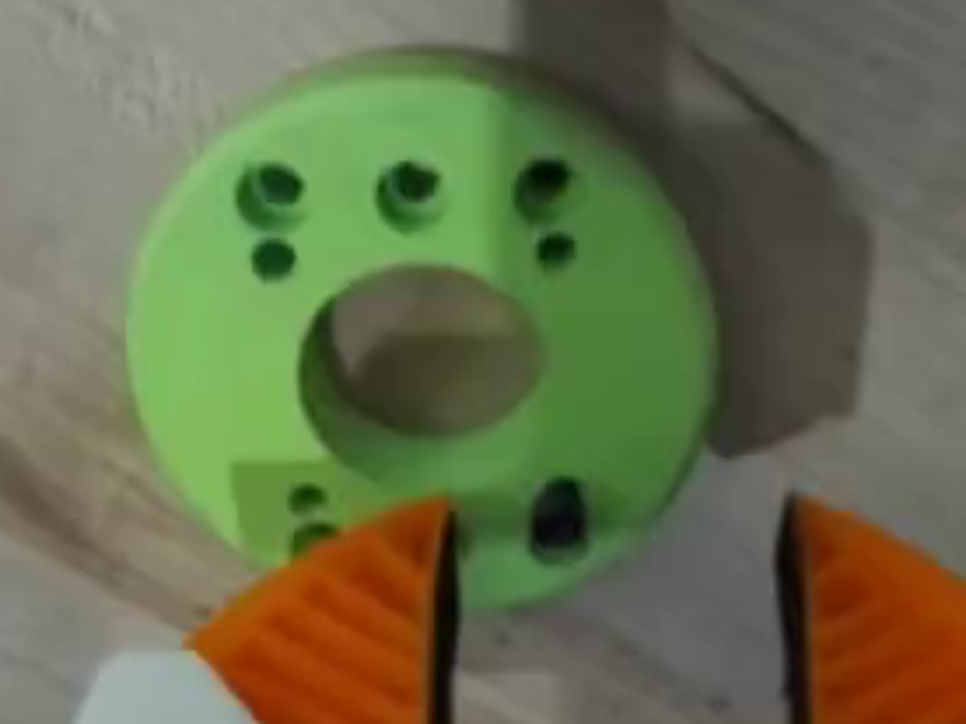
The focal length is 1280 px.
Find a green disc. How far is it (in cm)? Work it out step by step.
Location: (414, 166)
Endpoints: (138, 263), (710, 381)
Size in the image = sqrt((710 - 138)^2 + (381 - 263)^2) = 584 px
Actual size: about 8.4 cm
Depth = focal length * actual size / size in the image = 1280 * 8.4 / 584 = 18.4 cm
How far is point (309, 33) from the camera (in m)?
0.185
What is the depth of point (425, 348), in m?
0.208
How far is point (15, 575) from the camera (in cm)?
22.9
